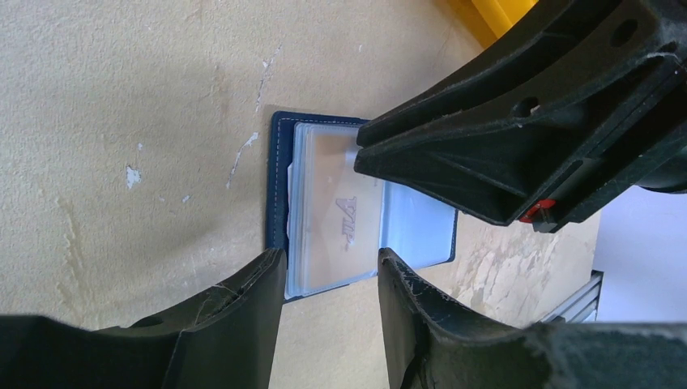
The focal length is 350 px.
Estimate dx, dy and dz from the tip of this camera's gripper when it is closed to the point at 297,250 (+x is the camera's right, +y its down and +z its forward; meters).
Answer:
(-0.020, 0.004, 0.040)

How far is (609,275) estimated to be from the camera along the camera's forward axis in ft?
2.083

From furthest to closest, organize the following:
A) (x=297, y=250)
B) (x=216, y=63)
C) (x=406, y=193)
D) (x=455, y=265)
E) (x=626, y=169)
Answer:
1. (x=455, y=265)
2. (x=406, y=193)
3. (x=297, y=250)
4. (x=216, y=63)
5. (x=626, y=169)

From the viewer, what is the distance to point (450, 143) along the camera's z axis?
150 millimetres

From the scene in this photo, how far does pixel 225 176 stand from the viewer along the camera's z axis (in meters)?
0.164

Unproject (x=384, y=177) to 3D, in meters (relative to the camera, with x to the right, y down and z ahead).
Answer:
(0.018, -0.010, 0.174)

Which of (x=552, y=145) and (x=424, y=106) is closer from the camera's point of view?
(x=552, y=145)

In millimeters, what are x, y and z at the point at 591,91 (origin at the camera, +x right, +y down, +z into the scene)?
(75, -33, 106)

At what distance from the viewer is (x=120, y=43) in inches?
5.12

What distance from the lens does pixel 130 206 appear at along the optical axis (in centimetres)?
14.1

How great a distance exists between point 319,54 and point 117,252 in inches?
5.30

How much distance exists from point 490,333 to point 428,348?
0.45 inches

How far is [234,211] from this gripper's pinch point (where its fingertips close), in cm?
5.6

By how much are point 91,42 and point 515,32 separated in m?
0.164

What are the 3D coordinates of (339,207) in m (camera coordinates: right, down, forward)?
(-0.006, 0.006, 0.201)

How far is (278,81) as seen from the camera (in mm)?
174

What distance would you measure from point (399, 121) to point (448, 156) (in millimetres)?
29

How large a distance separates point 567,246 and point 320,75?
19.15 inches

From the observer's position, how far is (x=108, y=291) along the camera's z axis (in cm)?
14.0

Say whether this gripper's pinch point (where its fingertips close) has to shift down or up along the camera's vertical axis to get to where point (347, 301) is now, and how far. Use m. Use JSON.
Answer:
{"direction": "down", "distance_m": 0.044}

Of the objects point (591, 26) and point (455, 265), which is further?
point (455, 265)

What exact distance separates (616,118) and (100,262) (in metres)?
0.195

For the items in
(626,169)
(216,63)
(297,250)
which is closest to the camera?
(626,169)

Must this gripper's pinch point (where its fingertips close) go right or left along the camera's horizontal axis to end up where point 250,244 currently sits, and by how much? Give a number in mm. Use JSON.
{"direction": "left", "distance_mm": 42}

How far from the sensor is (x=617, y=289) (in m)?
0.629

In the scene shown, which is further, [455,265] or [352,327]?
[455,265]

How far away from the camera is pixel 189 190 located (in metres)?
0.155
